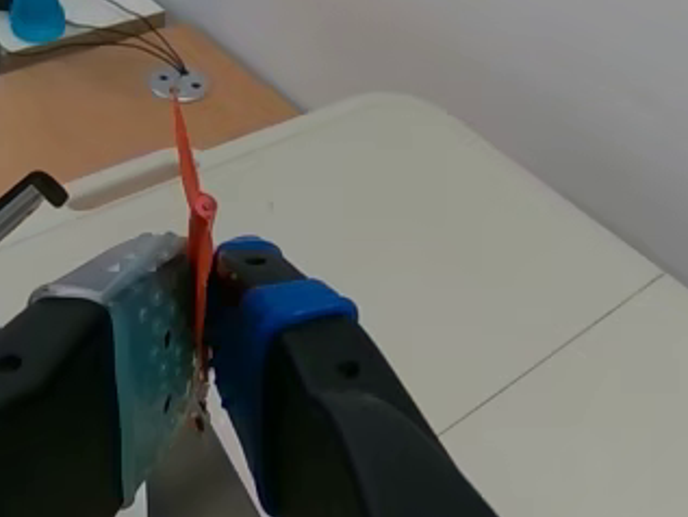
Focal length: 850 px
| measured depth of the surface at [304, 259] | 56.7 cm. |
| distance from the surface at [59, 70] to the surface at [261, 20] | 26.2 cm. |
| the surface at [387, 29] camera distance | 91.7 cm. |
